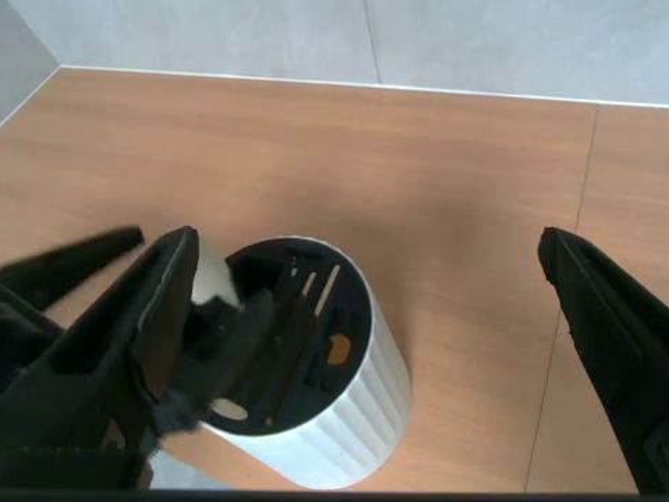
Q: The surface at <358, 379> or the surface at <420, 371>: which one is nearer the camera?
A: the surface at <358, 379>
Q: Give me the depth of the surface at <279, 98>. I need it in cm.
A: 81.5 centimeters
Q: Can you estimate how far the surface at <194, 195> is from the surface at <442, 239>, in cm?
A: 40.6 centimeters
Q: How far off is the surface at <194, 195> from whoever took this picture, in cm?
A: 74.3 centimeters
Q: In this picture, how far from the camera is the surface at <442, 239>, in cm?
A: 58.6 centimeters
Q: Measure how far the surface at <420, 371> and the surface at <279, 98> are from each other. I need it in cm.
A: 54.9 centimeters
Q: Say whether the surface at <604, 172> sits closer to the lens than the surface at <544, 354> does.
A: no
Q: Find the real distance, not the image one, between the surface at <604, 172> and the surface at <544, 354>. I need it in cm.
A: 27.5 centimeters
